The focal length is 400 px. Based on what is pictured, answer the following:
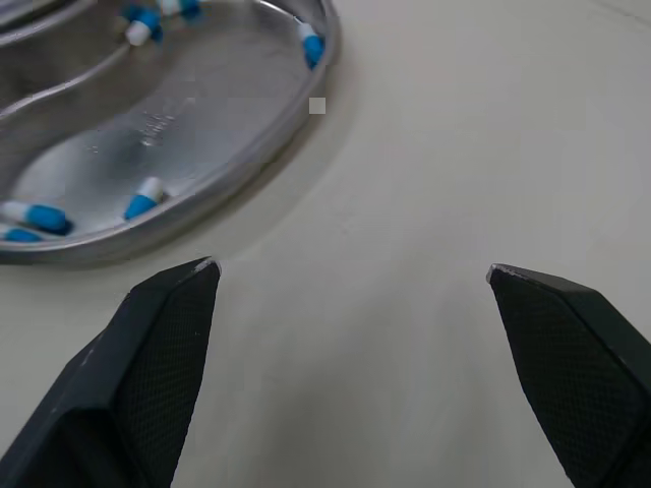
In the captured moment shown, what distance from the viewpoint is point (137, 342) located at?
6.0 cm

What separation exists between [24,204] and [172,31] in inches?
4.36

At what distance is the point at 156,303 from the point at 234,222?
8.3cm

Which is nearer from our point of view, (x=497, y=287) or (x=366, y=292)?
(x=497, y=287)

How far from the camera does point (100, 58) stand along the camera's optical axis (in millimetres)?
178

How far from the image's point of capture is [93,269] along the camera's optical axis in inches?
5.46

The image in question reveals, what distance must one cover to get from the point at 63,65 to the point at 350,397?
178mm

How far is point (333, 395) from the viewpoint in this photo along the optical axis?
11.5 cm

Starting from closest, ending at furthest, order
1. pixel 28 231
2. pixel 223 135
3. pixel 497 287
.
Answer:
pixel 497 287 → pixel 28 231 → pixel 223 135

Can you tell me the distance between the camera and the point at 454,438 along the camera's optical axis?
0.10 meters

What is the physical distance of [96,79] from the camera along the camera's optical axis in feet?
0.58

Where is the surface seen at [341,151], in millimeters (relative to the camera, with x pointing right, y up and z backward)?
(7, 39, -168)

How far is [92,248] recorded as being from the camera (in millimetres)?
119

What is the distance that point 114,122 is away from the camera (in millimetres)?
168

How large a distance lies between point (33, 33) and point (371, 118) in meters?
0.14

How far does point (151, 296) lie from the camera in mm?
70

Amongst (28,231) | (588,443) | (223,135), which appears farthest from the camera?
(223,135)

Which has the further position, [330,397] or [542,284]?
[330,397]

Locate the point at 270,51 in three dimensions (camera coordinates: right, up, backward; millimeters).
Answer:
(-27, 95, -193)

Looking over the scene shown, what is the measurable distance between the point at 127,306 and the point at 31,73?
15.3 centimetres

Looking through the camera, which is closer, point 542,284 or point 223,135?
point 542,284

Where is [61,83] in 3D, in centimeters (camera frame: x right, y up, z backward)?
(-11.5, 7.0, -17.2)

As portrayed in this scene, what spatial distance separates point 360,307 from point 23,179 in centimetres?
13.8
